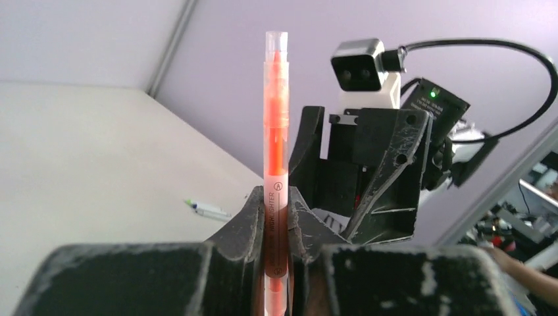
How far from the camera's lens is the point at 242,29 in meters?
0.854

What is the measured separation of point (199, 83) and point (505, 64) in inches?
33.47

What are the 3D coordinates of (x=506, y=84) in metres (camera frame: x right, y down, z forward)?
(0.557, -0.184, 0.690)

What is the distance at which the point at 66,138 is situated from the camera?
1.743 feet

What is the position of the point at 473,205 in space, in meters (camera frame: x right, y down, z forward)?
(0.527, 0.126, 0.765)

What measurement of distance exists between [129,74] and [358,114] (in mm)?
827

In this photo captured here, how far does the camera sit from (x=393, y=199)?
0.706ft

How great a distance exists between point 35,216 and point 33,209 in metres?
0.015

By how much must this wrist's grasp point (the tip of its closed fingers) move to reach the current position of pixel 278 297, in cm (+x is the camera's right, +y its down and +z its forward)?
(0.1, 3.8, -3.5)

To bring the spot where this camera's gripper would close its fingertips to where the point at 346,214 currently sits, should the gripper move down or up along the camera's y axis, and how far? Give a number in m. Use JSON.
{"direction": "down", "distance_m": 0.033}

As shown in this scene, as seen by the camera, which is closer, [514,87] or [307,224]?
[307,224]

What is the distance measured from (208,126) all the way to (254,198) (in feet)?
2.800

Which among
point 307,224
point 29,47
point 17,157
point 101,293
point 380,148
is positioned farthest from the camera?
point 29,47

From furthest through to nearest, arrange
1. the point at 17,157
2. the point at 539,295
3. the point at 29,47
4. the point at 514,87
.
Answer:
the point at 539,295 > the point at 514,87 > the point at 29,47 > the point at 17,157

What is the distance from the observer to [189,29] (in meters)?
0.901

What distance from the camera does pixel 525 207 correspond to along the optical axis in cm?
85.7

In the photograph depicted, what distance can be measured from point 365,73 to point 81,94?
0.726 meters

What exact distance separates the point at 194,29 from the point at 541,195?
1.163 meters

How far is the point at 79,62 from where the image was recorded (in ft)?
2.262

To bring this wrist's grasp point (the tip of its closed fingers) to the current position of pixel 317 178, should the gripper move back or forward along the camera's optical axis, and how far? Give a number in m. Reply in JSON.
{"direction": "forward", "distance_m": 0.123}

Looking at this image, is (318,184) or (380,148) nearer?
(380,148)

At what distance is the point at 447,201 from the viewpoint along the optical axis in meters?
0.783

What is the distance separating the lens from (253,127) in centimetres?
89.4

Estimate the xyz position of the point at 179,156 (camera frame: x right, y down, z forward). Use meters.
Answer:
(-0.252, -0.007, 0.707)

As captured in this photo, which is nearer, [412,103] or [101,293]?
[101,293]

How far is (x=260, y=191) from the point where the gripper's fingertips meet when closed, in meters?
0.020

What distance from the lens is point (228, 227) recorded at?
0.301 ft
